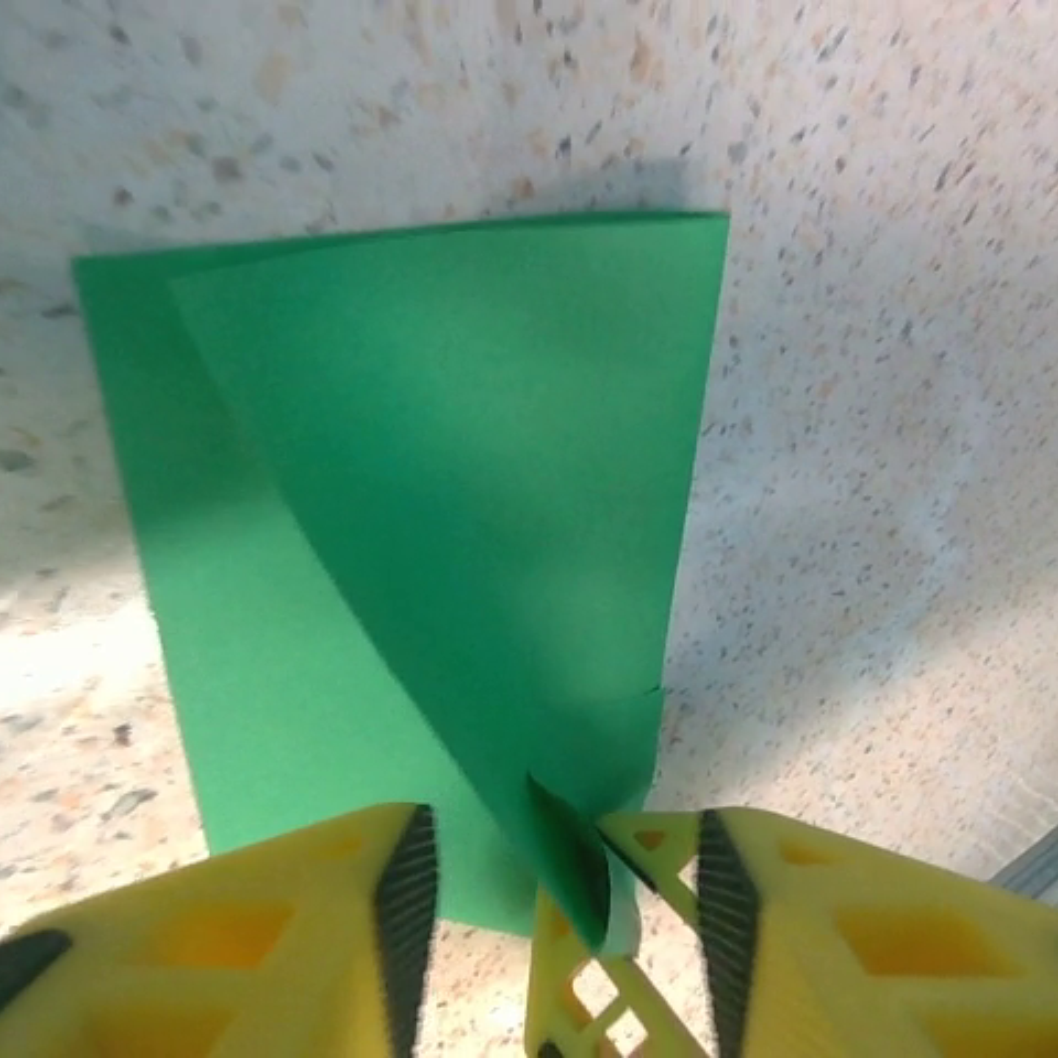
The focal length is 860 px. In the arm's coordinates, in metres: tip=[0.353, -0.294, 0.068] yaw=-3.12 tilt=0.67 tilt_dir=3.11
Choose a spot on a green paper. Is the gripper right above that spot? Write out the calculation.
Green paper: at (406, 446)
Going straight down, the gripper lands at: (348, 617)
Gap right in the picture ≈ 0.013 m
Gap up in the picture ≈ 0.025 m
Picture right, in the arm's axes = (cos(yaw), sin(yaw)) = (cos(-3.12), sin(-3.12)) = (-1.000, -0.022)
Picture up, in the arm's axes = (-sin(yaw), cos(yaw)) = (0.022, -1.000)
Move = gap right · picture right + gap up · picture up = 0.013 · (-1.000, -0.022) + 0.025 · (0.022, -1.000) = (-0.012, -0.025) m
New position = tip + move = (0.353, -0.294) + (-0.012, -0.025) = (0.341, -0.319) m
Distance to move = √((-0.012)² + (-0.025)²) = 0.028 m
Lined up (within 0.02 m)? 0.028 ≥ 0.02, so no
